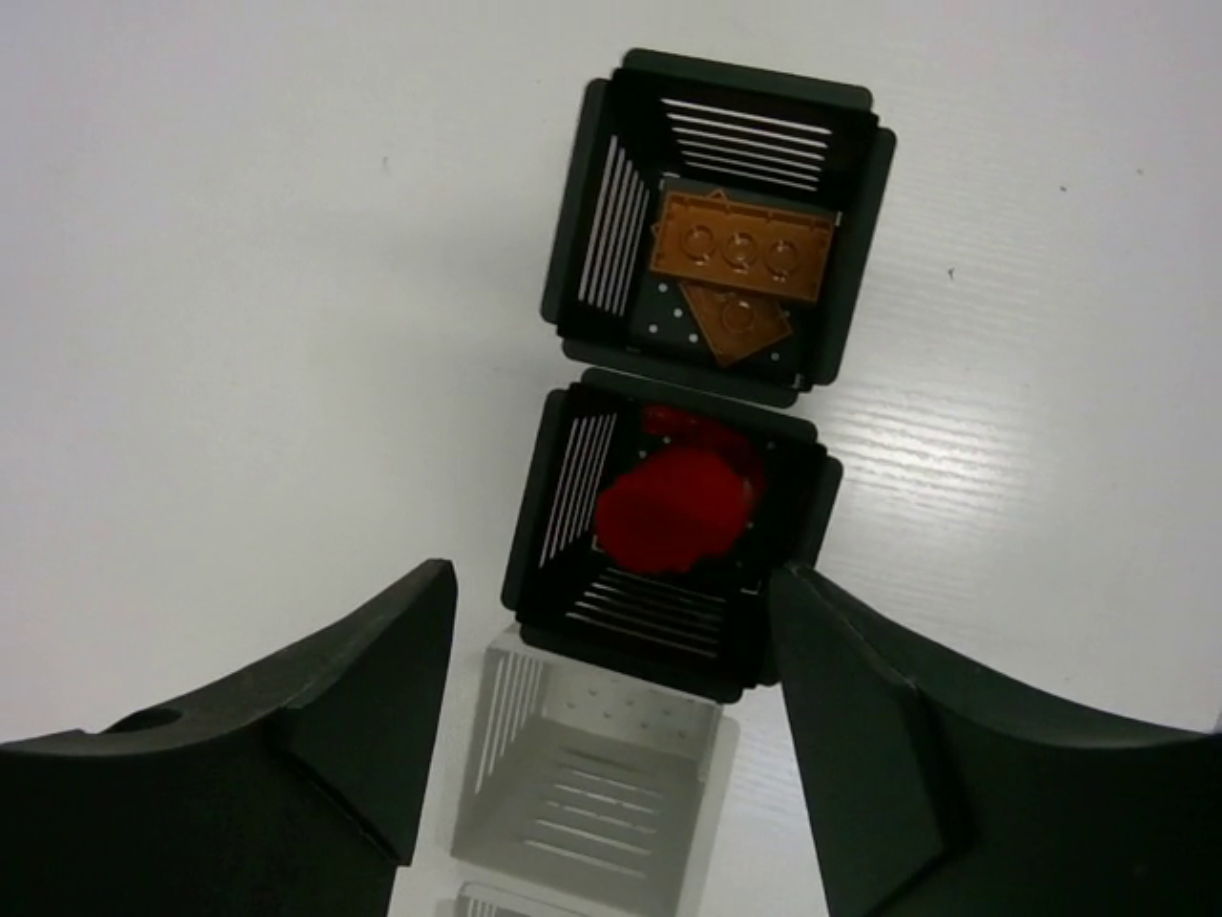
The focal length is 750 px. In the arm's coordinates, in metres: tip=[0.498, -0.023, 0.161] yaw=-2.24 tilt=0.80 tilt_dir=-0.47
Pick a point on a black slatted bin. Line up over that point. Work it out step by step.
Black slatted bin: pixel (795, 144)
Spot straight below the gripper: (669, 513)
Error right in the picture ≈ 0.037 m
Error up in the picture ≈ 0.114 m
Picture right, in the arm's axes = (cos(yaw), sin(yaw)) = (cos(-2.24), sin(-2.24)) = (-0.620, -0.784)
Picture up, in the arm's axes = (-sin(yaw), cos(yaw)) = (0.784, -0.620)
Move = error right * picture right + error up * picture up = 0.037 * (-0.620, -0.784) + 0.114 * (0.784, -0.620) = (0.066, -0.100) m
New position = tip + move = (0.498, -0.023) + (0.066, -0.100) = (0.564, -0.123) m
Length of the move = sqrt(0.066^2 + (-0.100)^2) = 0.120 m
Lined up before moving (within 0.02 m)? 0.120 >= 0.02, so no
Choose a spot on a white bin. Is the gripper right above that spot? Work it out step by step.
White bin: pixel (596, 778)
Spot straight below the gripper: (669, 513)
Error right in the picture ≈ -0.036 m
Error up in the picture ≈ -0.118 m
Picture right, in the arm's axes = (cos(yaw), sin(yaw)) = (cos(-2.24), sin(-2.24)) = (-0.620, -0.784)
Picture up, in the arm's axes = (-sin(yaw), cos(yaw)) = (0.784, -0.620)
Move = error right * picture right + error up * picture up = -0.036 * (-0.620, -0.784) + (-0.118) * (0.784, -0.620) = (-0.070, 0.101) m
New position = tip + move = (0.498, -0.023) + (-0.070, 0.101) = (0.428, 0.078) m
Length of the move = sqrt((-0.070)^2 + 0.101^2) = 0.123 m
Lined up (within 0.02 m)? 0.123 >= 0.02, so no
